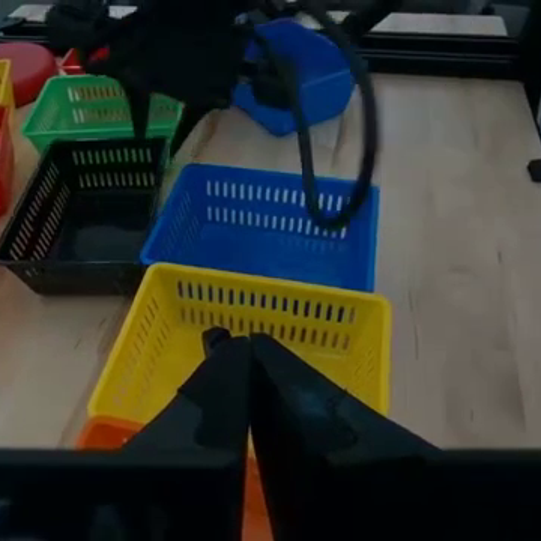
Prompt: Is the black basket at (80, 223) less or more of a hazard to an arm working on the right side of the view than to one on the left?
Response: less

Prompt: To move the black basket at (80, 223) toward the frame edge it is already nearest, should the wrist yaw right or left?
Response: right

